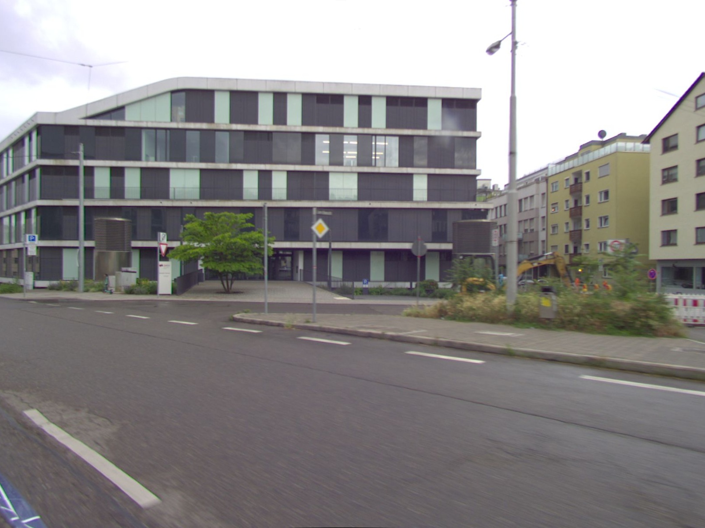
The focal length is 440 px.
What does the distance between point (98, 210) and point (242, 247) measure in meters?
20.4

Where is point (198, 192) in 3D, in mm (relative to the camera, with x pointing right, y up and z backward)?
(-14441, 6579, -40869)

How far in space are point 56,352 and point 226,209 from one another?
31.7m

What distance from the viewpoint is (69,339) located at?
11.0 m

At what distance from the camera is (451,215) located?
132 feet

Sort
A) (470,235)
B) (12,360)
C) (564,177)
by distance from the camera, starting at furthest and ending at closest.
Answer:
(564,177)
(470,235)
(12,360)

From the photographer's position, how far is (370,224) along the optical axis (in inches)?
1575

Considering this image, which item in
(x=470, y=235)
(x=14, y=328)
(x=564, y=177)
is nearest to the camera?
(x=14, y=328)

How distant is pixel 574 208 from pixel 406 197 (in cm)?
2420

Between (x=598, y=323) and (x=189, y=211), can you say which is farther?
(x=189, y=211)

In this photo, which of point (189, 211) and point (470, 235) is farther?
point (189, 211)

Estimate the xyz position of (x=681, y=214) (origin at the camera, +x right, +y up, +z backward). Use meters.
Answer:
(28.28, 4.08, -38.30)

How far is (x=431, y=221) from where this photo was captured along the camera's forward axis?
132 feet

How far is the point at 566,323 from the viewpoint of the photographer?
482 inches

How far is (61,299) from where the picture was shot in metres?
29.0

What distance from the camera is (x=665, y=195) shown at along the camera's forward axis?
40.1 metres

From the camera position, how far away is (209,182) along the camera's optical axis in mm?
41032

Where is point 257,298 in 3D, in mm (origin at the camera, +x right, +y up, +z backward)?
(-6268, -2227, -29028)

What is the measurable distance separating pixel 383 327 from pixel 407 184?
3186 cm

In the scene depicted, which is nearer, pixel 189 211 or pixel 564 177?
pixel 189 211

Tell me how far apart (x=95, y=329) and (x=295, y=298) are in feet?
56.0

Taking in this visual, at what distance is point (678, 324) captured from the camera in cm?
1104

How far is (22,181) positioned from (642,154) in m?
64.3
